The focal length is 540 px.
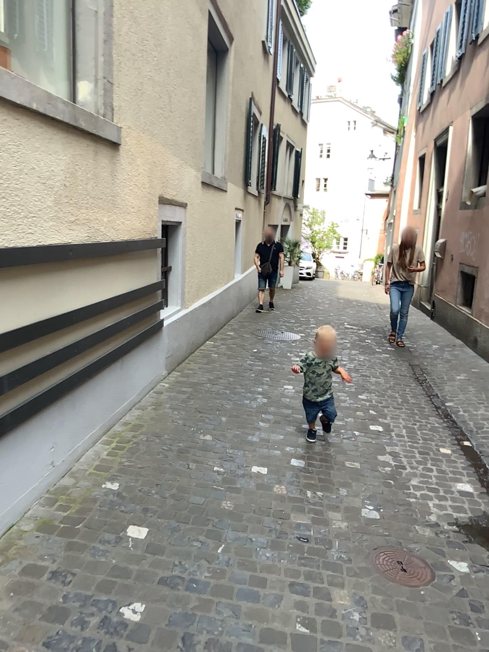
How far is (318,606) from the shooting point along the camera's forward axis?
215 cm

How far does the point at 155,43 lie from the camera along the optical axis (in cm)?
416

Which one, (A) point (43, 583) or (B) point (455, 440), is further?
(B) point (455, 440)

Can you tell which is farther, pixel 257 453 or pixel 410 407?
pixel 410 407

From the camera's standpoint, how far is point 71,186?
2.89 meters

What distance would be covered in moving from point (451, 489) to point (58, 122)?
3.06m

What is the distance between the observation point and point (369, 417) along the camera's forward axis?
14.8 feet

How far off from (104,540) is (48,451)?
578mm

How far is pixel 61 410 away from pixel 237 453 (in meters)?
1.20

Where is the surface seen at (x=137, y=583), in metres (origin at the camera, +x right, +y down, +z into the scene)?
(-0.42, 1.05, 2.15)

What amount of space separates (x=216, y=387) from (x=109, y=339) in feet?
5.25

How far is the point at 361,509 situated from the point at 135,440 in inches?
58.6

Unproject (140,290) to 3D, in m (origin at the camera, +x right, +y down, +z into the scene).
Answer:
(-0.80, -0.22, 4.17)

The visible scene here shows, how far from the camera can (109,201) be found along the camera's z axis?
3439 millimetres

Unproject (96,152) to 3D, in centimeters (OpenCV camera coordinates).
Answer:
(-87, -98, 319)

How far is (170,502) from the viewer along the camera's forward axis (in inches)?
111

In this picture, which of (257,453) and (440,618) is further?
(257,453)

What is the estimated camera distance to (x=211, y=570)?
2.29m

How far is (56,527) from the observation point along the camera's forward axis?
244cm

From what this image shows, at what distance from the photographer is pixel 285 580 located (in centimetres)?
228

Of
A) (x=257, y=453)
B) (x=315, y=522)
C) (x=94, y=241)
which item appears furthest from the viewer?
(x=257, y=453)

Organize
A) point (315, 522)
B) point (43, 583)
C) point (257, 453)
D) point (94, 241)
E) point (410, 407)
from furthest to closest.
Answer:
point (410, 407) > point (257, 453) > point (94, 241) > point (315, 522) > point (43, 583)

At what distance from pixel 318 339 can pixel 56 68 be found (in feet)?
7.94
